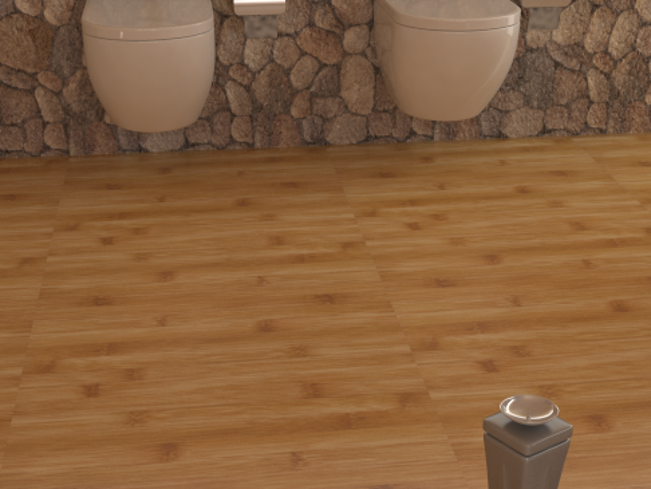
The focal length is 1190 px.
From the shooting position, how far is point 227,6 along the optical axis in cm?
374

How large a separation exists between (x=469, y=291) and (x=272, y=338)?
0.53m

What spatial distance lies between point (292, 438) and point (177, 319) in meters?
0.60

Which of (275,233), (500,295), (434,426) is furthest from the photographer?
(275,233)

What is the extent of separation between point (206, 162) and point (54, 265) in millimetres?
897

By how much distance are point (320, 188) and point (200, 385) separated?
49.2 inches

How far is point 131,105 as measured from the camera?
11.1 ft

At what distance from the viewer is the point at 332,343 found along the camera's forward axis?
2.62 metres

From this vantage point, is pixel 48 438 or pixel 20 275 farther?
pixel 20 275

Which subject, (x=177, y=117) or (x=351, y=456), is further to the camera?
(x=177, y=117)

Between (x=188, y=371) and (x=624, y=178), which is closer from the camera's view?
(x=188, y=371)

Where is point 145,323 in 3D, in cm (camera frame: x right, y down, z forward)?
(-41, 18, 271)

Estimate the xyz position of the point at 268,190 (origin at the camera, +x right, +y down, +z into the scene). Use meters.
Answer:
(-0.17, -0.16, 3.56)

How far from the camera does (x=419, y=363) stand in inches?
99.5

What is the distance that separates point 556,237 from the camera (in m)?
3.20

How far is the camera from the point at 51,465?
2155 mm

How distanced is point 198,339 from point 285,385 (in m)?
0.29

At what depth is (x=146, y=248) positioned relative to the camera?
10.3ft

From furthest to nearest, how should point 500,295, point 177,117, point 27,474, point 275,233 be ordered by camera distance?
point 177,117 → point 275,233 → point 500,295 → point 27,474

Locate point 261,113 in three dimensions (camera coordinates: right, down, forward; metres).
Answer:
(-0.21, -0.42, 3.88)

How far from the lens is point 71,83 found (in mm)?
3764

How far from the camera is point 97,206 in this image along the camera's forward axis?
3432mm

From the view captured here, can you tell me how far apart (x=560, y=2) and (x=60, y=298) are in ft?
5.99
